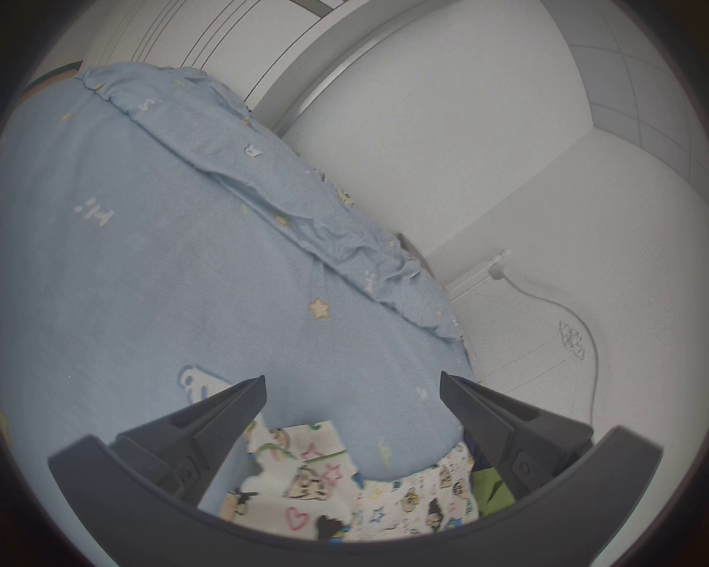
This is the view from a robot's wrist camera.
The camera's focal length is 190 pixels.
measured depth of pixel (357, 141) - 1080 mm
range to pixel (439, 365) - 562 mm
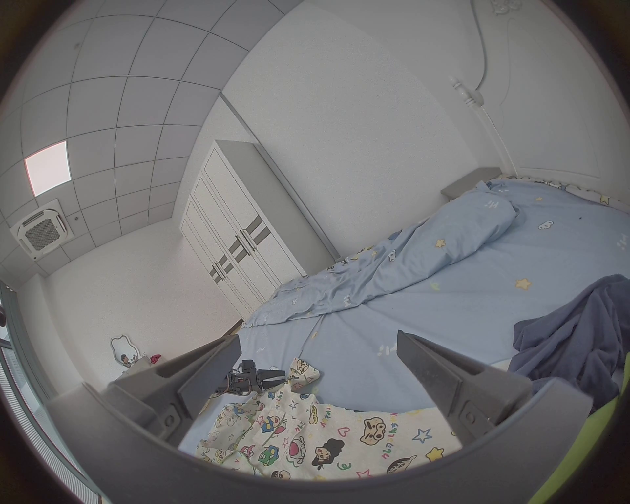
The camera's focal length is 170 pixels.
measured depth of pixel (448, 317) - 292 mm
range to pixel (216, 188) - 1475 mm
